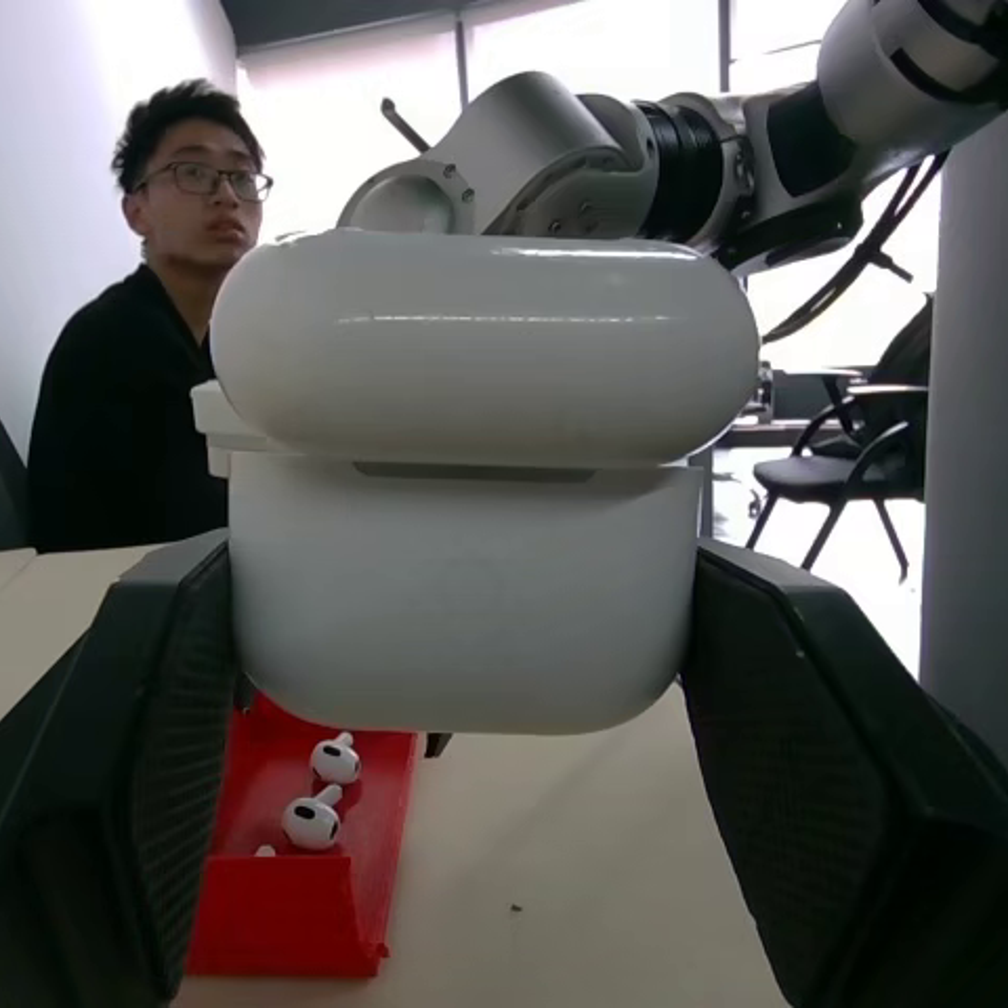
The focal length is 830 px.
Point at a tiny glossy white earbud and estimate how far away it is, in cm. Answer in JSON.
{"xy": [309, 820], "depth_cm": 29.4}
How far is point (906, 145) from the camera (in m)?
0.30
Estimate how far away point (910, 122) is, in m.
0.28
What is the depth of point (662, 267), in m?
0.08
